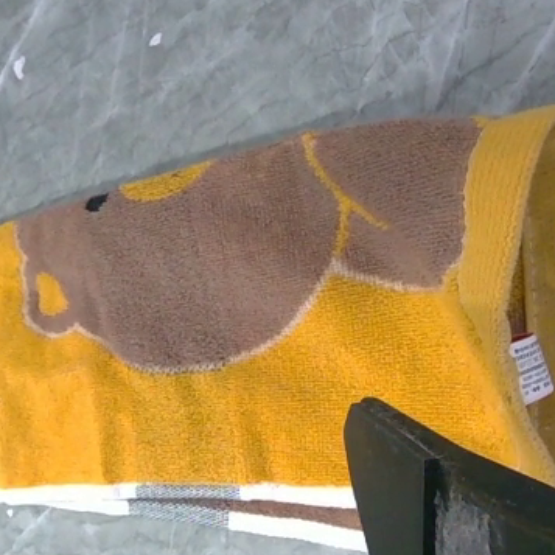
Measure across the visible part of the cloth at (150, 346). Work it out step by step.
Actual size ≈ 12.8 cm
Edge pixels: (129, 183), (174, 518)
Size in pixels = sqrt((174 - 129)^2 + (518 - 183)^2) = 338 px
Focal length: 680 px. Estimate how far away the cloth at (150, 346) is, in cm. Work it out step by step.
Depth = focal length * actual size / size in pixels = 680 * 12.8 / 338 = 25.8 cm
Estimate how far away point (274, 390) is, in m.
0.226
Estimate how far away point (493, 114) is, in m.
0.192
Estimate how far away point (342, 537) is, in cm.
21.6
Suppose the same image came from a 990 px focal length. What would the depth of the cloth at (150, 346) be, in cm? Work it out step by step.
Depth = focal length * actual size / size in pixels = 990 * 12.8 / 338 = 37.5 cm
